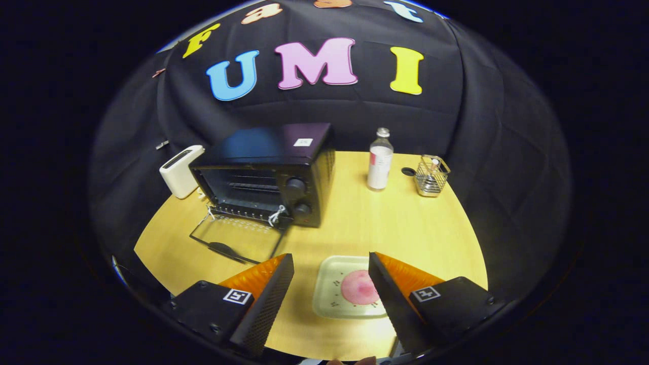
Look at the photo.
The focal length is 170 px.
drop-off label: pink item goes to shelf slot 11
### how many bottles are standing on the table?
There is one bottle.

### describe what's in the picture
A fisheye view of a gripper over a wooden table with a black toaster oven, a bottle, a small wire basket and a pale tray holding something pink, with colourful letters on a dark curtain behind.

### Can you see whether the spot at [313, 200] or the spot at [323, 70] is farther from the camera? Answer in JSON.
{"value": "spot at [323, 70]"}

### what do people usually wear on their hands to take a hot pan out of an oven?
oven mitts

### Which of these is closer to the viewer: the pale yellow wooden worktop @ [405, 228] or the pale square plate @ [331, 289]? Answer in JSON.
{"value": "pale square plate"}

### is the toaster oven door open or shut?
open

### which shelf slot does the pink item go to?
slot 11

